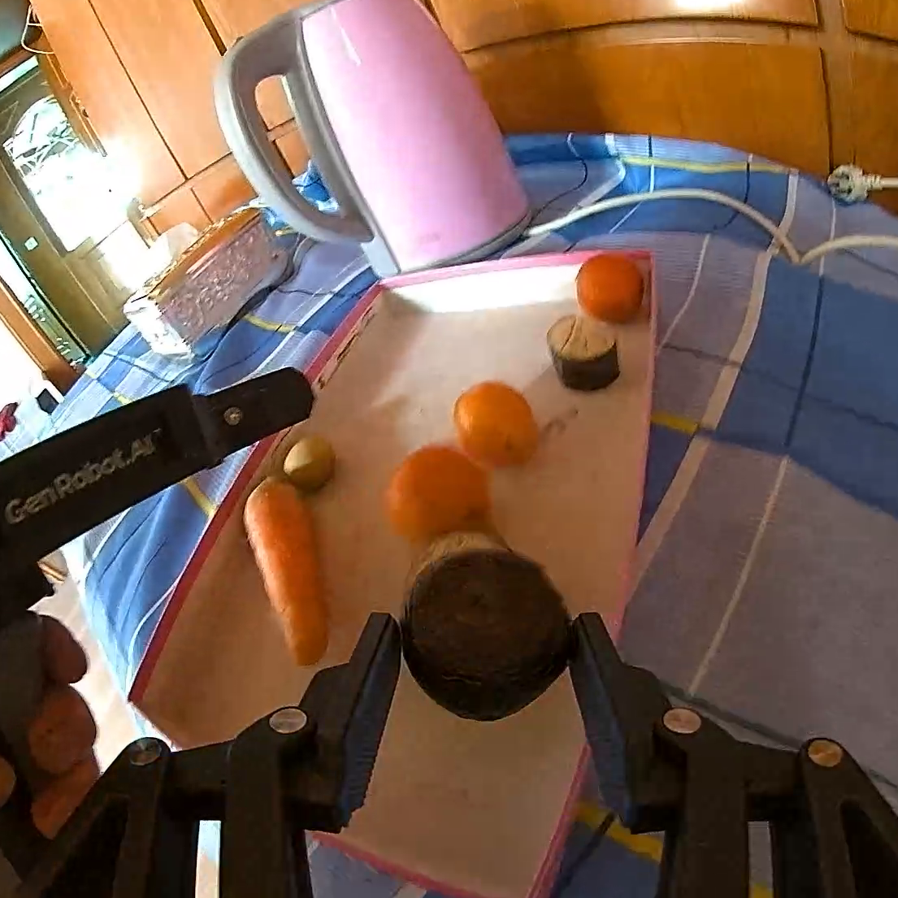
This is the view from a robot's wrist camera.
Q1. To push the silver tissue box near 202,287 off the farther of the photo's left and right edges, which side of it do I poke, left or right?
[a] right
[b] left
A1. b

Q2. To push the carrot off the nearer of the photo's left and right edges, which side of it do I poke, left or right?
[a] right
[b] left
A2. a

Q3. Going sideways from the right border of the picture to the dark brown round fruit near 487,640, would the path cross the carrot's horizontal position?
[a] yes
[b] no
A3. b

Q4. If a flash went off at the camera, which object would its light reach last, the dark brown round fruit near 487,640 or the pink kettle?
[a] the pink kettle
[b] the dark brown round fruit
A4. a

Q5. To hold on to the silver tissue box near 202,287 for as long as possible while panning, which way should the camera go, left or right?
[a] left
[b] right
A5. a

